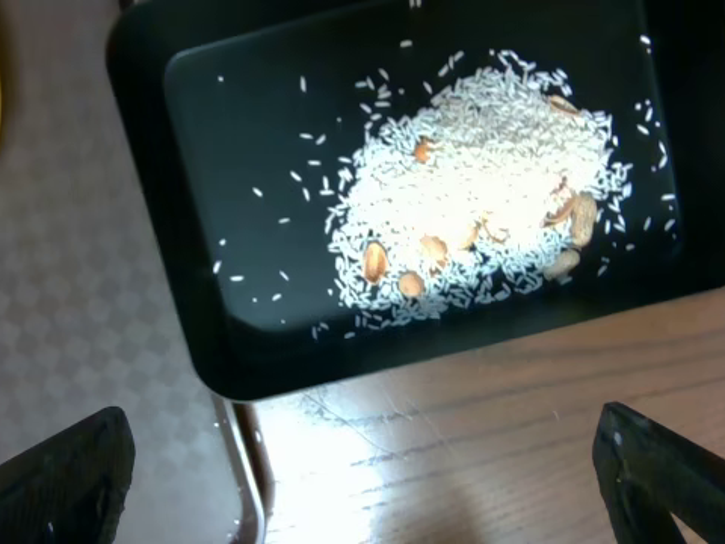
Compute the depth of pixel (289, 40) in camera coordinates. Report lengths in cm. Around 24.9 centimetres
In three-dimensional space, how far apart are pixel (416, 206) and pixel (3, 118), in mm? Around 221 millimetres
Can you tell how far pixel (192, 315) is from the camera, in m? Around 0.236 metres
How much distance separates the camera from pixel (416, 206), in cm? Around 25.7 centimetres
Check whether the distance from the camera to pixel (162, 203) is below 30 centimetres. Yes
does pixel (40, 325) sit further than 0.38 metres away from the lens No
